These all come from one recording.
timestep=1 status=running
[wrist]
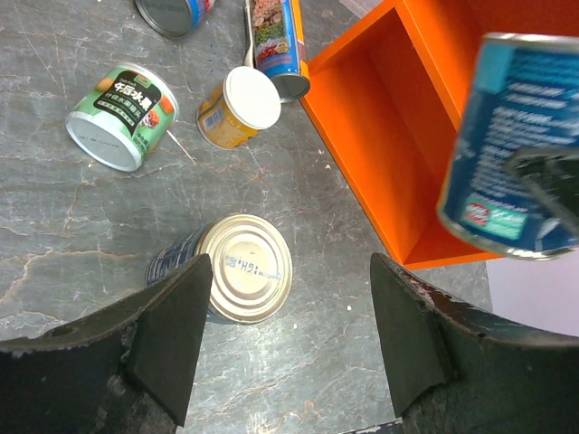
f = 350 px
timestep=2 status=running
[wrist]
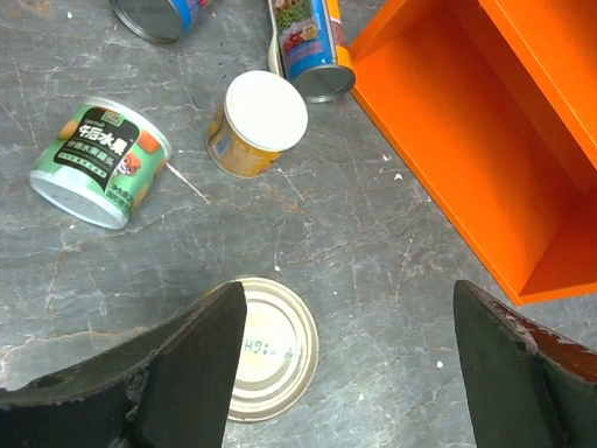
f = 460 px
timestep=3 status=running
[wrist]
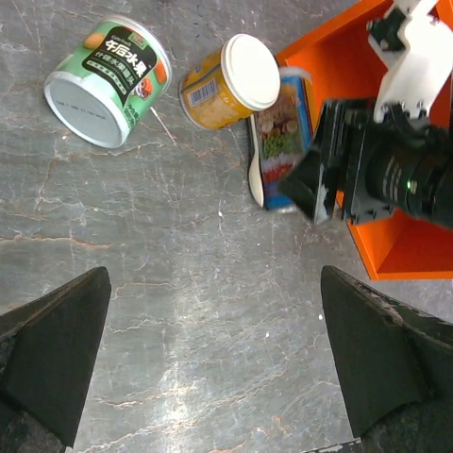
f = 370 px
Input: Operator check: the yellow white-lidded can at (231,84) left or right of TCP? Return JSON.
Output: {"result": "right"}
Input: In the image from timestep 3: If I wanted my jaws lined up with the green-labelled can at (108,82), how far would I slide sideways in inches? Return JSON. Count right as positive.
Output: {"right_in": -2.7}
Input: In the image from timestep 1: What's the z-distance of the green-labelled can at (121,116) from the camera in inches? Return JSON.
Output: {"result_in": 10.8}
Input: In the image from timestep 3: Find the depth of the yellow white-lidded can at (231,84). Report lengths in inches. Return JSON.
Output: {"result_in": 12.0}
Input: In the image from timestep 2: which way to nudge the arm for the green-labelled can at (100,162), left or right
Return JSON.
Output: {"result": "left"}
